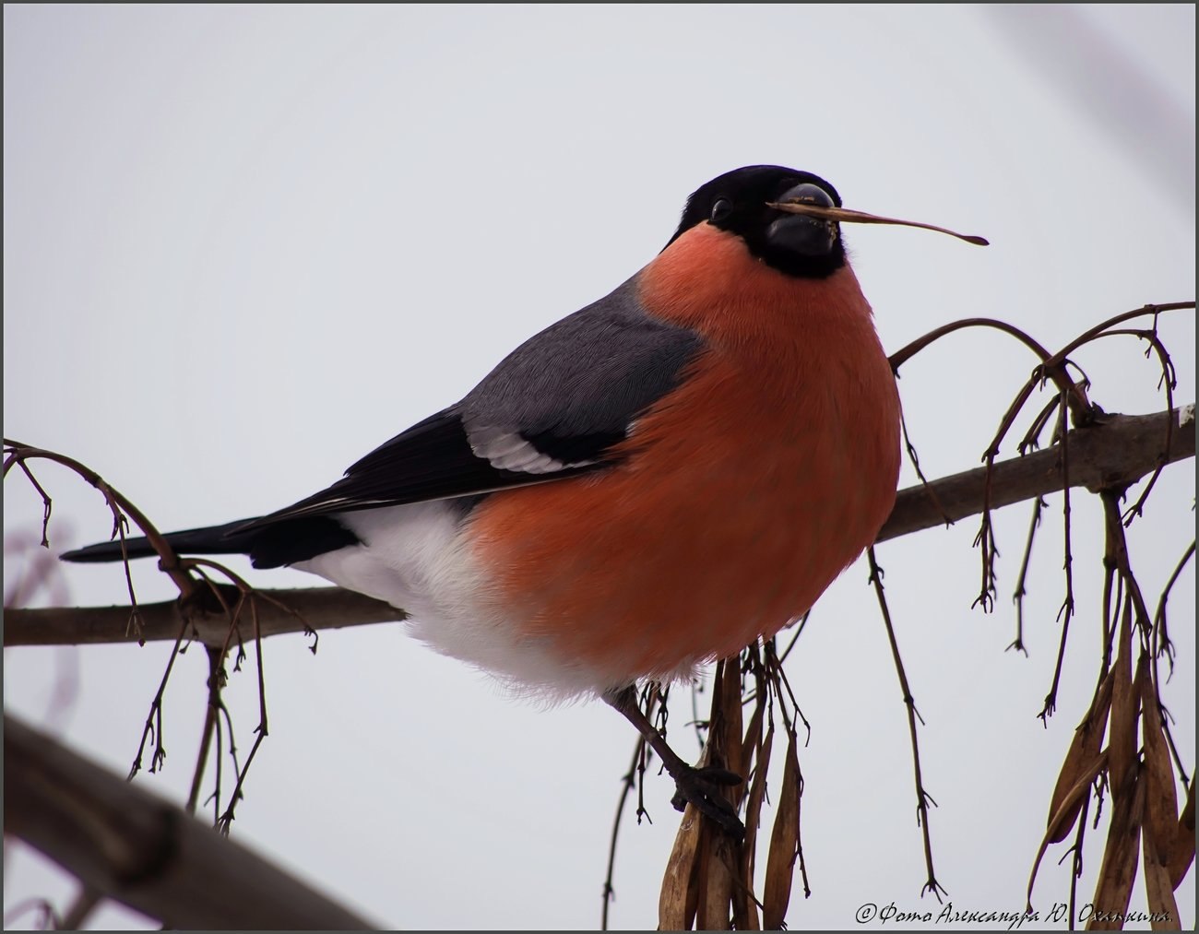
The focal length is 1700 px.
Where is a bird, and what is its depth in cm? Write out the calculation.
Position in the image: (632, 471)
Endpoints: (63, 555), (872, 334)
Size in pixels = √((872 − 63)² + (555 − 334)²) = 839 px
Real size ≈ 13.8 cm
Depth = focal length × real size / size in pixels = 1700 × 13.8 / 839 = 28.0 cm
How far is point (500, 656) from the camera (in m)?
0.288
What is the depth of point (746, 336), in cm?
28.0
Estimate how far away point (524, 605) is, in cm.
28.0
